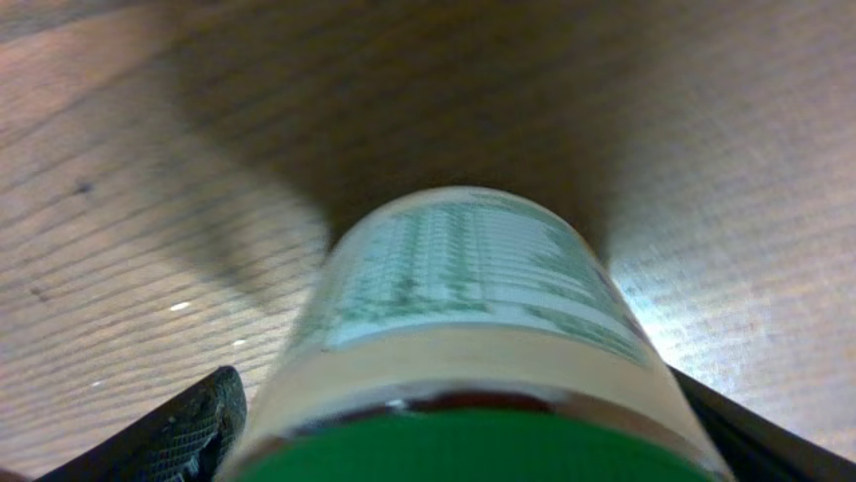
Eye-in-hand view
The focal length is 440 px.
finger-to-green cap located at column 468, row 446 gap ... 53 mm
